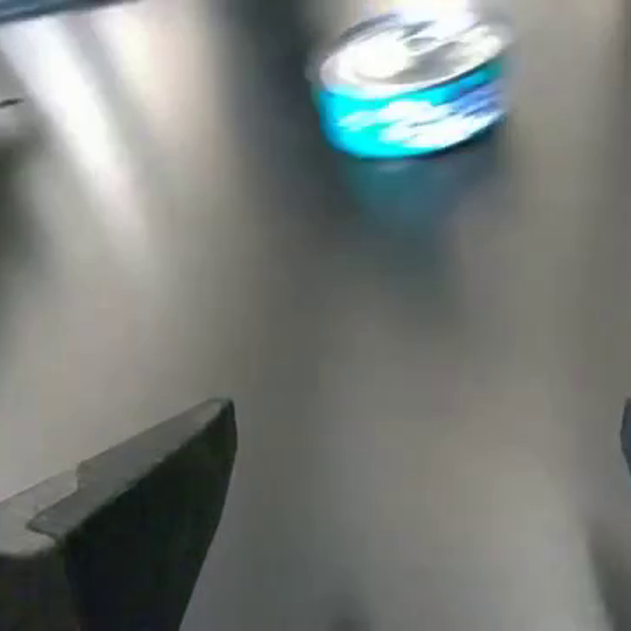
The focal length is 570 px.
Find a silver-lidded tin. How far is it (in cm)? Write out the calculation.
Location: (397, 86)
Endpoints: (319, 84), (500, 84)
Apparent size = 500 − 319 = 181 px
Physical size ≈ 8.0 cm
Depth = focal length × physical size / apparent size = 570 × 8.0 / 181 = 25.2 cm
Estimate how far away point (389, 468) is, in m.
0.15
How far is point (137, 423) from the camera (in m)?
0.18
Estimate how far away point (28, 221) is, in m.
0.27
